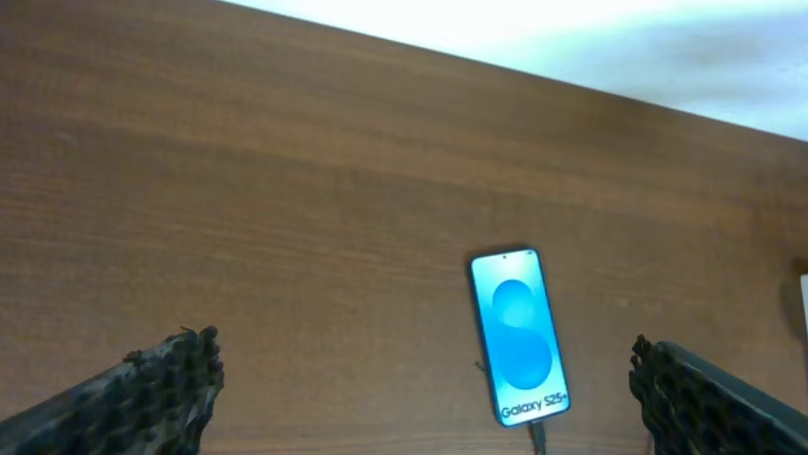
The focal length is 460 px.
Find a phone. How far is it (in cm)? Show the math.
Pixel: (530, 395)
Edges: (502, 252), (535, 418)
Size in the image = √((535 - 502)² + (418 - 252)²) = 169 px
Actual size ≈ 15.7 cm
Distance = focal length × actual size / size in the image = 460 × 15.7 / 169 = 42.7 cm
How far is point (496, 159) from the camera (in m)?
0.50
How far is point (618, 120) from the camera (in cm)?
56.0
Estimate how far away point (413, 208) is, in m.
0.46
